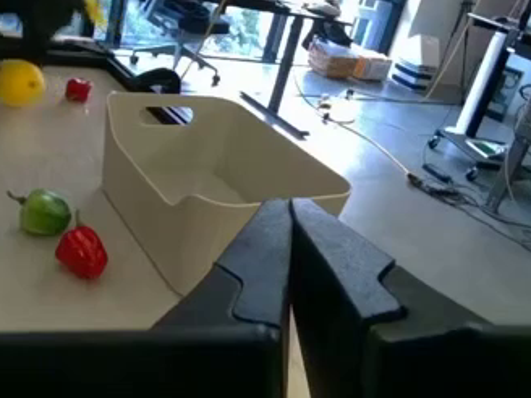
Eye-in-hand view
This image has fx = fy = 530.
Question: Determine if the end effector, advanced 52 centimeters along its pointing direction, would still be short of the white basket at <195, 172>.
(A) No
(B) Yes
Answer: (A) No

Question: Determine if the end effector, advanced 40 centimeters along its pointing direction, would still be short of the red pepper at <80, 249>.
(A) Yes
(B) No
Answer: (B) No

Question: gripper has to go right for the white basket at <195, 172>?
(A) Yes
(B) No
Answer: (B) No

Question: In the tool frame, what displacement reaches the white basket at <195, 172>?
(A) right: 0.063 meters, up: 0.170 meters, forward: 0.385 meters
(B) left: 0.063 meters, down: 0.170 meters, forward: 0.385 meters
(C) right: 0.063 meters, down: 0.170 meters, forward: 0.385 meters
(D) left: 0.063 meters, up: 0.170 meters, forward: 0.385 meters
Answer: (B) left: 0.063 meters, down: 0.170 meters, forward: 0.385 meters

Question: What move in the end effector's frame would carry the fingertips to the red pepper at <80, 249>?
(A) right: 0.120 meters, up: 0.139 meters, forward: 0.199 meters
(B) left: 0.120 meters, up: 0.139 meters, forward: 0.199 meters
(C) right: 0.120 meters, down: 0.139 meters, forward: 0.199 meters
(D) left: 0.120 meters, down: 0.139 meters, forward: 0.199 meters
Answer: (D) left: 0.120 meters, down: 0.139 meters, forward: 0.199 meters

